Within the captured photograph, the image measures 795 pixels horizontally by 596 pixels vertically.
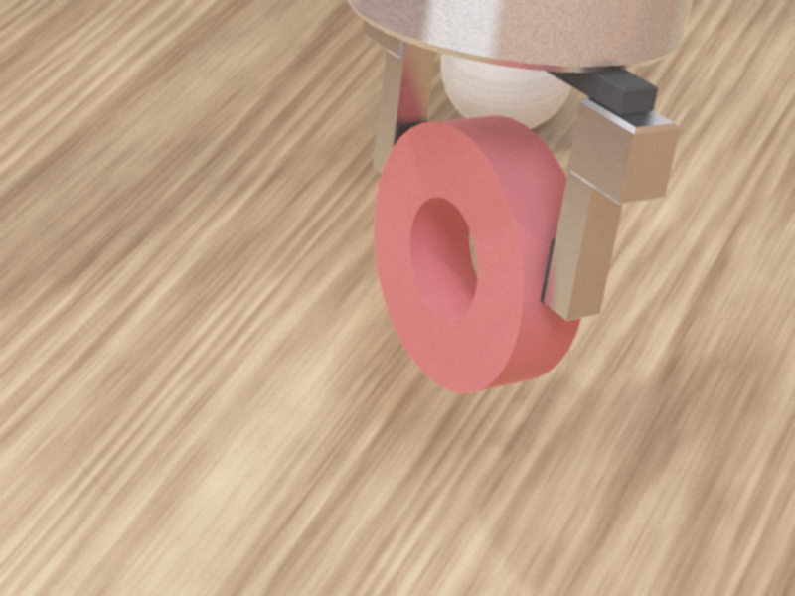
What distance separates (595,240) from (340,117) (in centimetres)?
29.7

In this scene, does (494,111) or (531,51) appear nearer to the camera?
(531,51)

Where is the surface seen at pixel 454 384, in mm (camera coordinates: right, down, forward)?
(15, 23, 369)

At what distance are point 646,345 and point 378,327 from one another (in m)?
0.096

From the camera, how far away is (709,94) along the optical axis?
2.007ft

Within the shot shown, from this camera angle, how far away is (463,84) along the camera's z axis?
0.566 metres

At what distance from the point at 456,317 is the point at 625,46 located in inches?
3.66

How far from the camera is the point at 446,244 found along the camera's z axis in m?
0.384

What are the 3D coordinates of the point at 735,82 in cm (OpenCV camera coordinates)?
(14.7, -9.3, 61.8)

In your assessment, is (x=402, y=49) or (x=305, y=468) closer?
(x=402, y=49)

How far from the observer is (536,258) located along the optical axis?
0.337 meters

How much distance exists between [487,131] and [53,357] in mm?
223

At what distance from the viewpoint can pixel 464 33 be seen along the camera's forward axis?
0.302m

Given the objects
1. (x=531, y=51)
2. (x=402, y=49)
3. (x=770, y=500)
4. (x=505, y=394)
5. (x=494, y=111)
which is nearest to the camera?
(x=531, y=51)

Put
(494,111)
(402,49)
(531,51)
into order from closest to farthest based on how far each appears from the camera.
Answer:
(531,51) < (402,49) < (494,111)

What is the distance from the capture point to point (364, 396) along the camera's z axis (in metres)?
0.491

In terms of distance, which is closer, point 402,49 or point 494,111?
point 402,49

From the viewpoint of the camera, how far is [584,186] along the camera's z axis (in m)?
0.317

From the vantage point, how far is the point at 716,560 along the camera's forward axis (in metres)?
0.440

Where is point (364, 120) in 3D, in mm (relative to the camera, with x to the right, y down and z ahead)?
(-14, -75, 603)

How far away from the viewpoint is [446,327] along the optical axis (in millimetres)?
368

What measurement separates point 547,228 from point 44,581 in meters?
0.205

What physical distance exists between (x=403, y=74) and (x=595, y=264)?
0.084 metres
